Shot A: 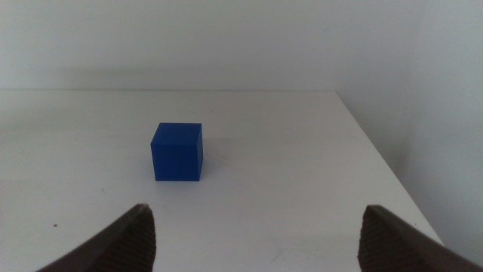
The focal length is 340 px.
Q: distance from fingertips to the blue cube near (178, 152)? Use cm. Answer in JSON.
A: {"value_cm": 27.8}
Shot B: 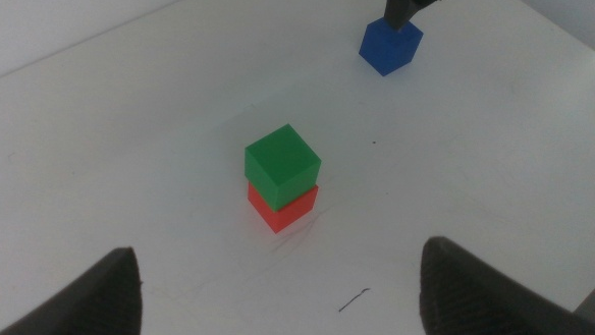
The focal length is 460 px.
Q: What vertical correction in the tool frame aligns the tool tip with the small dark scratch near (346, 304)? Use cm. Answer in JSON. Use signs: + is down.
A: {"down_cm": 21.8}
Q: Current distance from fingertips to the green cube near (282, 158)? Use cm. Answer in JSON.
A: {"value_cm": 29.1}
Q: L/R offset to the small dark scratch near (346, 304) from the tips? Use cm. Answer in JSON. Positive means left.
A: {"left_cm": -7.2}
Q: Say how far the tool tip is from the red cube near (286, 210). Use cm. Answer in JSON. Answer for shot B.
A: {"value_cm": 32.7}
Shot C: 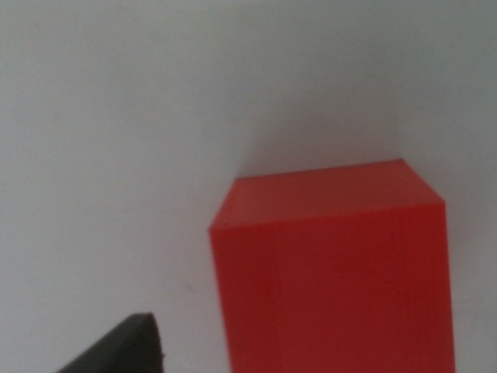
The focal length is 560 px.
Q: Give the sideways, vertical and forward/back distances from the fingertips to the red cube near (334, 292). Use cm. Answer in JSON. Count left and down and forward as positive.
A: {"left_cm": 0.1, "down_cm": -1.1, "forward_cm": 0.7}
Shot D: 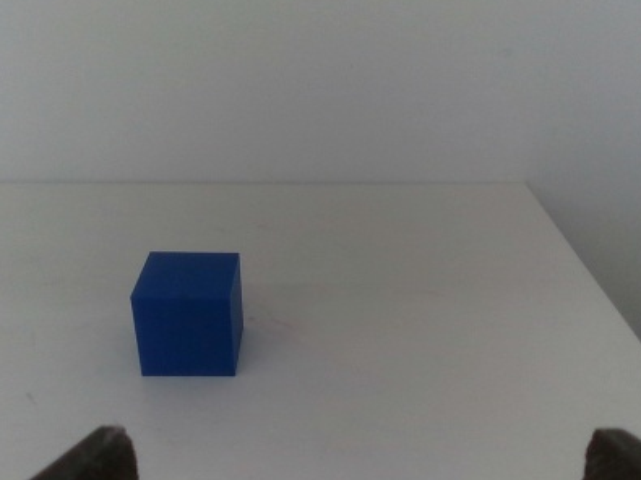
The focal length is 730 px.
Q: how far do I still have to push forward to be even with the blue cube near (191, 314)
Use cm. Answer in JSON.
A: {"value_cm": 25.5}
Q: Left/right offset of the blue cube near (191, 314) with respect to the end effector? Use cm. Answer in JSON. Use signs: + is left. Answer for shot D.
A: {"left_cm": 7.8}
